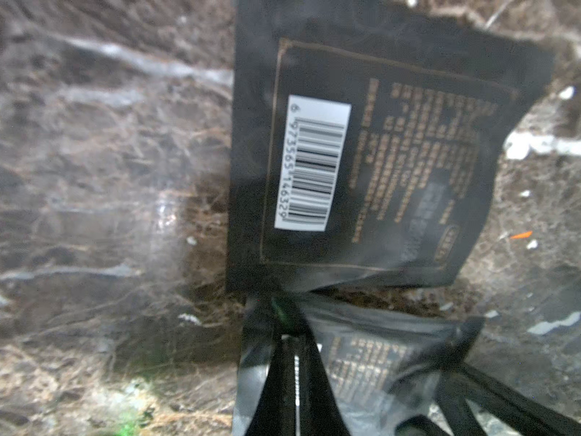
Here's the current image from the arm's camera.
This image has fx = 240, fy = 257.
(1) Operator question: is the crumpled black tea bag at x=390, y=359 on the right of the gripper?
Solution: yes
